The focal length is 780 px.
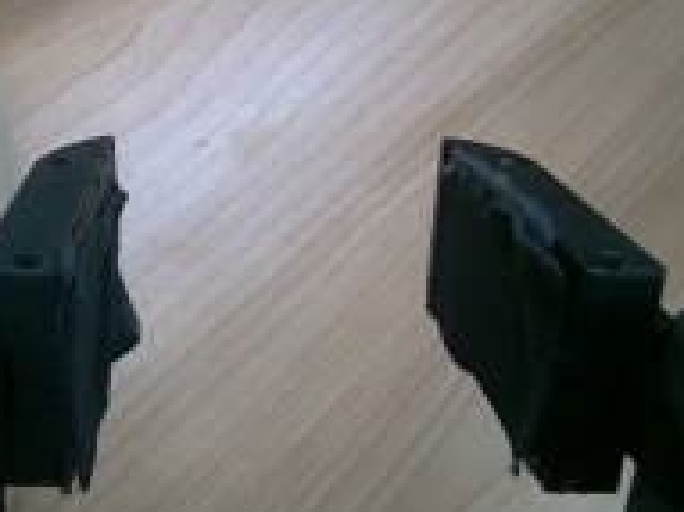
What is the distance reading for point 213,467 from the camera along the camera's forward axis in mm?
168

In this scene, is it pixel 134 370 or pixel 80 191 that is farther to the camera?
pixel 134 370

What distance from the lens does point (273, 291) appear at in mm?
184

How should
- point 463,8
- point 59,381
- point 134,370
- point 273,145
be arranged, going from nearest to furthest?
1. point 59,381
2. point 134,370
3. point 273,145
4. point 463,8

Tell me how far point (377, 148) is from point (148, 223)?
0.207ft

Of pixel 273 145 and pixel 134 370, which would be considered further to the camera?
pixel 273 145

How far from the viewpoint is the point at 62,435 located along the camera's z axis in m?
0.07

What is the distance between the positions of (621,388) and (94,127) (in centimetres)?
13.8

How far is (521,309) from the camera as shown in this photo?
0.284 ft

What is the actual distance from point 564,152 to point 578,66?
29 millimetres

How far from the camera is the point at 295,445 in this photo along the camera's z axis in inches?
6.91

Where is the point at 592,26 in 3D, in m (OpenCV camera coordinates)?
(0.072, -0.067, 0.238)

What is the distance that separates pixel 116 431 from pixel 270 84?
0.309 feet

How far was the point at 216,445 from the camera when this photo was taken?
17.0cm

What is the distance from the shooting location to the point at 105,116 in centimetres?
18.3

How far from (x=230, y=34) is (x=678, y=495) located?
0.520 feet

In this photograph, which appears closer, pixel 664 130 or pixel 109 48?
pixel 109 48

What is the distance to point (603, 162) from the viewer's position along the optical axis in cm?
22.4

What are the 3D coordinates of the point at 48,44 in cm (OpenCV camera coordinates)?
(-7.4, -5.3, 18.3)

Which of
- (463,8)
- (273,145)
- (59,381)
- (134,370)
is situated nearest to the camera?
(59,381)

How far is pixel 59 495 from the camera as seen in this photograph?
15.6 centimetres

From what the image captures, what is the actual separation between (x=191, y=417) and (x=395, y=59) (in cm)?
11.0

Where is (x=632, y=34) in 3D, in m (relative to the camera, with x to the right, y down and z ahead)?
(0.083, -0.066, 0.241)
